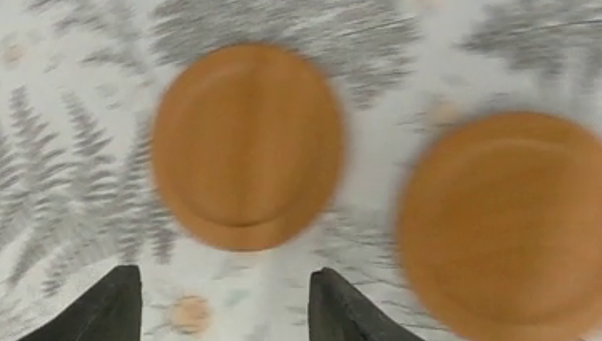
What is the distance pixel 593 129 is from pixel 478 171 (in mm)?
43

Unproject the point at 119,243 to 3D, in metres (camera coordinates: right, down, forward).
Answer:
(-0.084, 0.034, 0.315)

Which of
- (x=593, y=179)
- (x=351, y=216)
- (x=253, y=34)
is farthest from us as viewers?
(x=253, y=34)

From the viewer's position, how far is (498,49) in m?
0.282

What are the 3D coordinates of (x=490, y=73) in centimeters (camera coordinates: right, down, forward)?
(7.3, -3.8, 28.2)

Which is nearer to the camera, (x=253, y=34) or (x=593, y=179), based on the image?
(x=593, y=179)

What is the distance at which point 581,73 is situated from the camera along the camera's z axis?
10.77 inches

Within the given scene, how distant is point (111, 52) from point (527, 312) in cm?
21.4

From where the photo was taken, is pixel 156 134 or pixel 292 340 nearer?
pixel 292 340

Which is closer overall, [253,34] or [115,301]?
[115,301]

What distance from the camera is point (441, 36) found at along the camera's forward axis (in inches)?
11.35

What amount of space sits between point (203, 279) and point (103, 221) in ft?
0.187

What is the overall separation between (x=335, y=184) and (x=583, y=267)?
0.316ft

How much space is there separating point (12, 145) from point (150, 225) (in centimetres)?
8.8

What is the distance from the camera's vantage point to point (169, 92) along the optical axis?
0.311 meters

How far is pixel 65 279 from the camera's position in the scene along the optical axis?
320 millimetres

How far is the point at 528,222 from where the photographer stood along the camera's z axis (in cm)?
26.9

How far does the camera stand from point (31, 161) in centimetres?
33.2

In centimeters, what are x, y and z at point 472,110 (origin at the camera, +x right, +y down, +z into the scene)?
(6.6, -2.3, 28.2)

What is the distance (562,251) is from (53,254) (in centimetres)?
22.2

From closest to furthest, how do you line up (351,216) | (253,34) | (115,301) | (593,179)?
(115,301) < (593,179) < (351,216) < (253,34)

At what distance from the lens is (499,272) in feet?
0.883

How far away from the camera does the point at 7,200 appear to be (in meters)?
0.333
